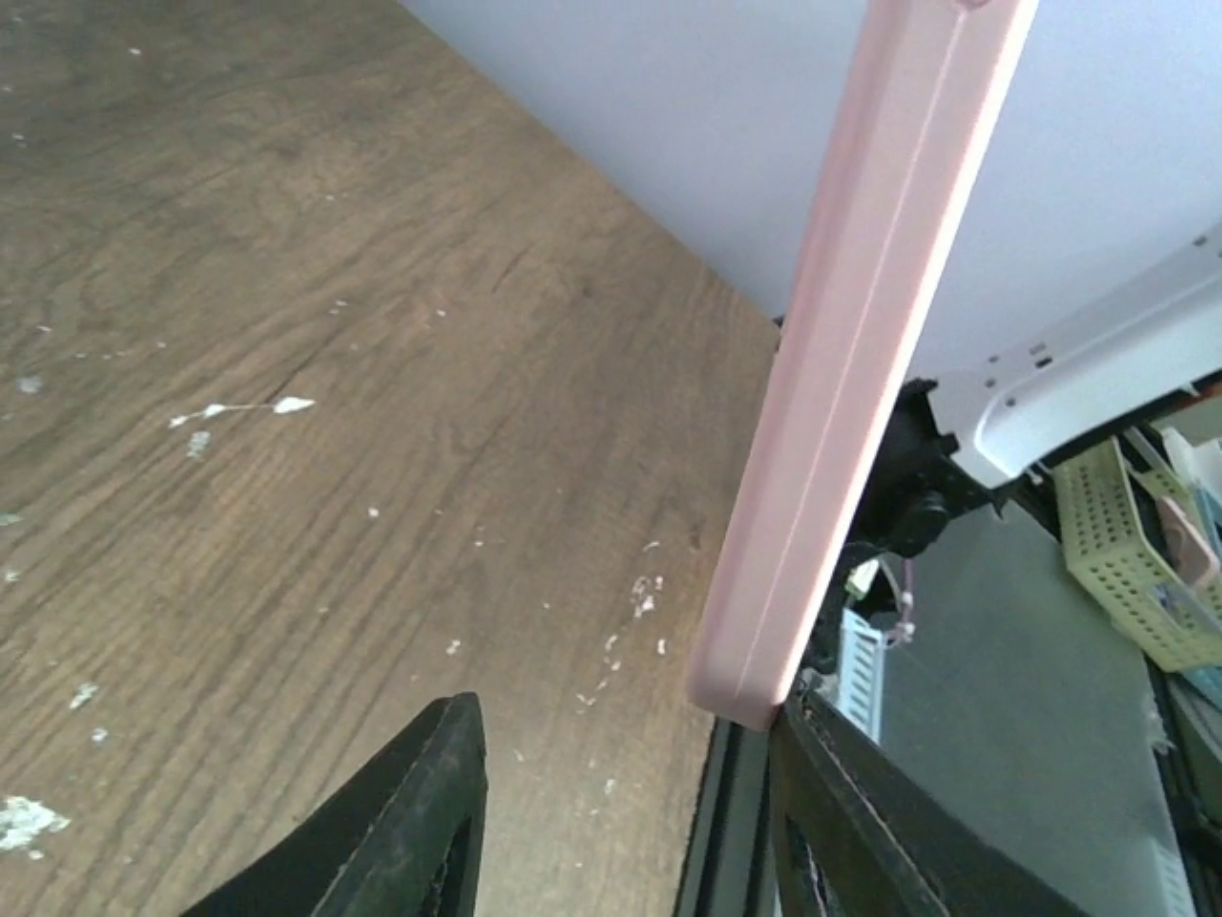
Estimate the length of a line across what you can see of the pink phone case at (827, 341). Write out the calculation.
Actual size ≈ 1.2 cm
Opposite edges: (785, 326), (906, 369)
Apparent size = √((906 − 785)² + (369 − 326)²) = 128 px
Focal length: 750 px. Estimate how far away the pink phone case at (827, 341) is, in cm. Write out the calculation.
Depth = focal length × actual size ÷ apparent size = 750 × 1.2 ÷ 128 = 7.0 cm
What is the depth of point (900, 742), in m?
0.517
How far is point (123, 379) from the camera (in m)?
0.336
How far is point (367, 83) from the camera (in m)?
0.552
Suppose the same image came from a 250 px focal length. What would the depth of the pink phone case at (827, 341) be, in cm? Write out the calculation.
Depth = focal length × actual size ÷ apparent size = 250 × 1.2 ÷ 128 = 2.3 cm
